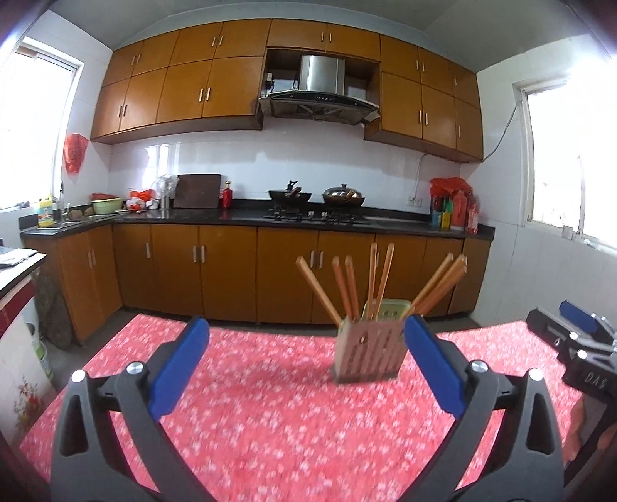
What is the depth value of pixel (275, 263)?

about 1.47m

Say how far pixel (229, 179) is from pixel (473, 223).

about 2.07m

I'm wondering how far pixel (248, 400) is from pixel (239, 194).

about 1.78m

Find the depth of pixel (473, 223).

about 1.62m

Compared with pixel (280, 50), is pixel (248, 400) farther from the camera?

no

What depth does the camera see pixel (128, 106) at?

about 1.24m

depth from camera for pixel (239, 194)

about 1.87m

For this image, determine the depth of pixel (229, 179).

about 1.84m

